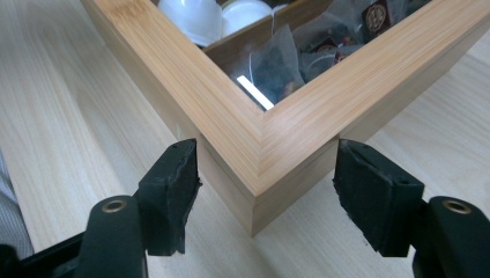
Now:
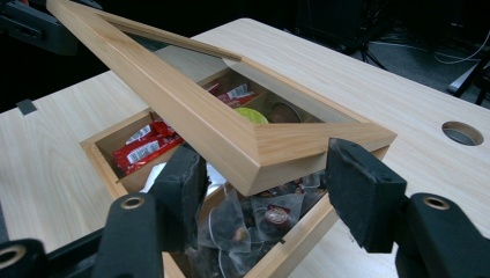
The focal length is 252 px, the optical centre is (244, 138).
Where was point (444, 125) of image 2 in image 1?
out of view
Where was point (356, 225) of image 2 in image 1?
on the gripper
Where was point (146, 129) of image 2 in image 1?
out of view
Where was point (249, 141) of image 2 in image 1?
moved
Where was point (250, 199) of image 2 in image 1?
[302, 55]
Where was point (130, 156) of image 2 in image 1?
out of view
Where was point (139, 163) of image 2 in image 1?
out of view
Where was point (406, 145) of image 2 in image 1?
out of view
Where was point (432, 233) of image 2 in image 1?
on the gripper
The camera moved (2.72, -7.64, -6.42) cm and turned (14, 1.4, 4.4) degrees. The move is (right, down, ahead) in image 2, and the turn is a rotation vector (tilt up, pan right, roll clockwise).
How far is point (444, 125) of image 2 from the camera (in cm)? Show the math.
Same point in image 1: out of view, so can't triangulate
Depth ≈ 37.7 cm
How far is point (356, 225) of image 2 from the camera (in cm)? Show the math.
Same point in image 1: it moves with the camera, so can't triangulate
Depth ≈ 7.4 cm
